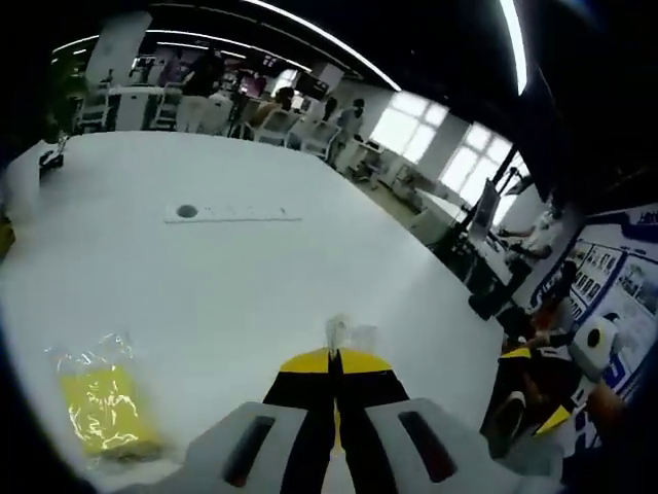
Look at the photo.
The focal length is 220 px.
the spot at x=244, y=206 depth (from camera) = 42.8 cm
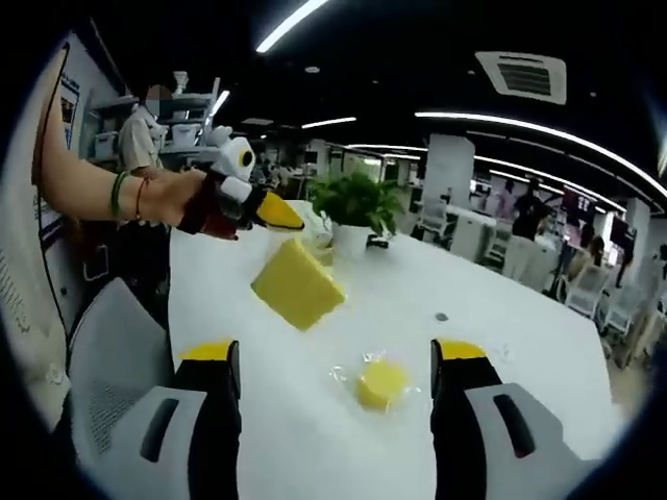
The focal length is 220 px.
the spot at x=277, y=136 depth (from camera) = 556.9 cm
